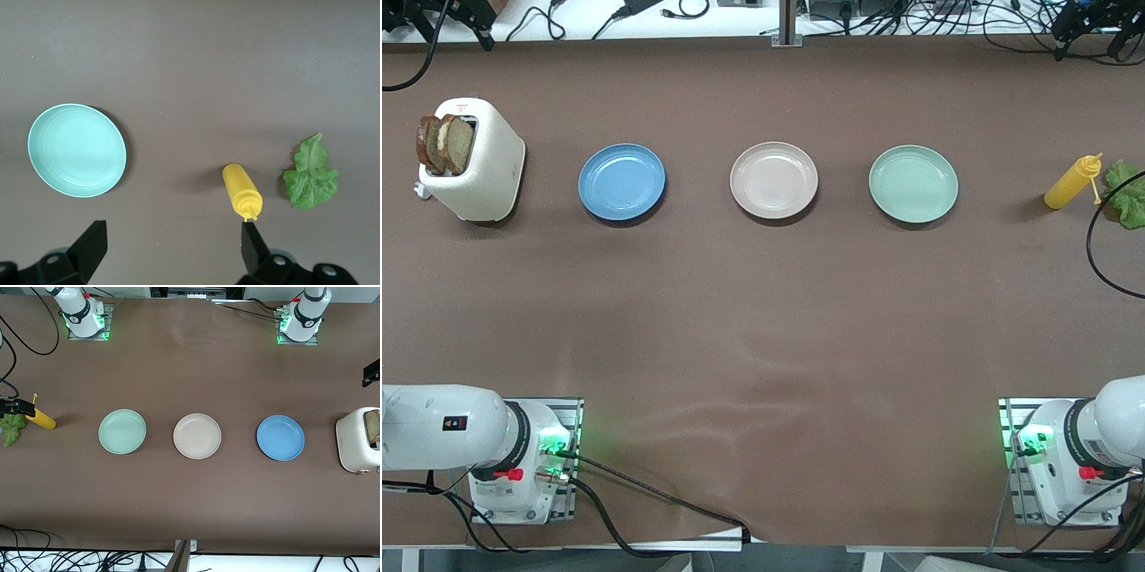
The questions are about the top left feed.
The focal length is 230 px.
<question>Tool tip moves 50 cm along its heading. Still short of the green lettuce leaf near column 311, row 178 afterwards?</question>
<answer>no</answer>
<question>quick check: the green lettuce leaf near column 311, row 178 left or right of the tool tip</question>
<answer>Looks like right.</answer>
